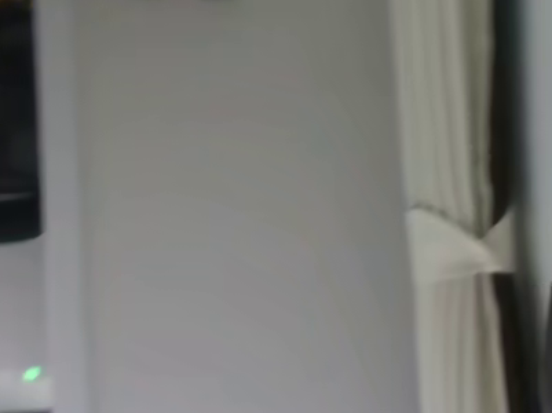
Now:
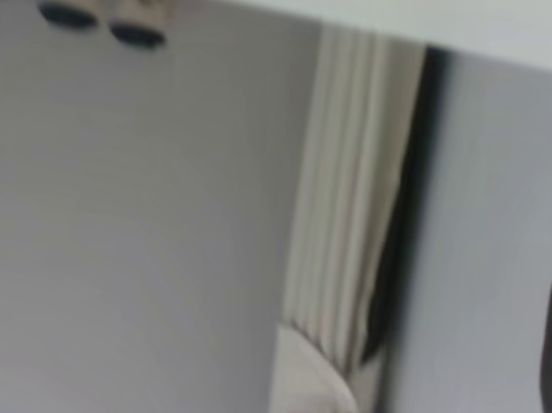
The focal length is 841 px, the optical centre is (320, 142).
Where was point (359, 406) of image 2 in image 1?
[500, 261]
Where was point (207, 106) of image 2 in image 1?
[296, 33]
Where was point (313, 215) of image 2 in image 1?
[416, 100]
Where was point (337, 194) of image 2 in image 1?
[434, 72]
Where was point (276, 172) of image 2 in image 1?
[375, 79]
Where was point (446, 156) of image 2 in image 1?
[529, 2]
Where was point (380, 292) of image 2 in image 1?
[497, 154]
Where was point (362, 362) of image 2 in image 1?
[494, 220]
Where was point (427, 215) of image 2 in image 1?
[524, 66]
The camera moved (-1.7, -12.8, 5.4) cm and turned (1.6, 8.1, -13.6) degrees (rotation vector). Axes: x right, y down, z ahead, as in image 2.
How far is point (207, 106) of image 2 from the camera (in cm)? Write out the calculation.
Same point in image 1: (296, 33)
Lens distortion: small
Without the rotation = (296, 33) rotated by (-1.6, -8.1, 13.6) degrees = (201, 39)
Disparity in y = 39 - 106 = -67 px
Pixels from centre = 39 - 142 = -103 px
Depth = (focal length · move down - pixels from centre · move ahead) / disparity = (841 · (-12.8) - (-103) · 5.4) / (-67) = (-10764.8 - (-556.2)) / (-67) = -10208.6 / (-67) = 152.4 cm
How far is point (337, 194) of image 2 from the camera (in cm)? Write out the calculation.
Same point in image 1: (434, 72)
Lens distortion: small
Without the rotation = (434, 72) rotated by (-1.6, -8.1, 13.6) degrees = (326, 110)
Disparity in y = 110 - 194 = -84 px
Pixels from centre = 110 - 142 = -32 px
Depth = (focal length · move down - pixels from centre · move ahead) / disparity = (841 · (-12.8) - (-32) · 5.4) / (-84) = (-10764.8 - (-172.8)) / (-84) = -10592 / (-84) = 126.1 cm
